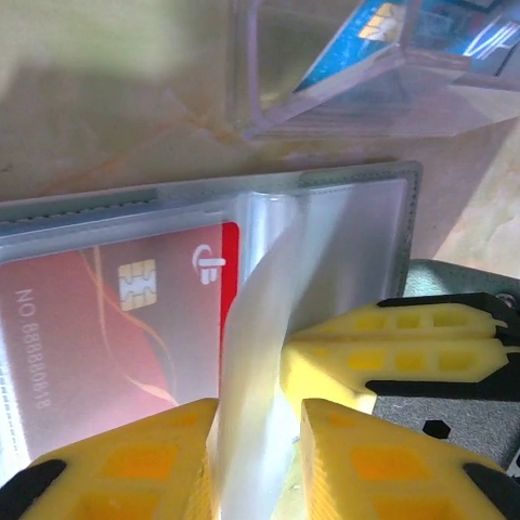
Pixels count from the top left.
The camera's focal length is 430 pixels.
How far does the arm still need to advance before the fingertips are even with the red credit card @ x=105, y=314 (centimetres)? 0.6
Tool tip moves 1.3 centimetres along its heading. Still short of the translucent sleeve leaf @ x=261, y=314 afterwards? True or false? True.
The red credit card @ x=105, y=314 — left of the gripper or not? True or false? True.
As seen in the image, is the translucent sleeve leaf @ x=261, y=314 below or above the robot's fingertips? Above.
